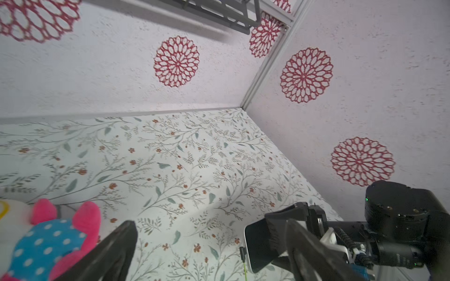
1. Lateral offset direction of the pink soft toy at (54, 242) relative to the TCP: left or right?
I'm going with left.
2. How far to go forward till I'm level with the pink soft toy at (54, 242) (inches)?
Still 3.0 inches.
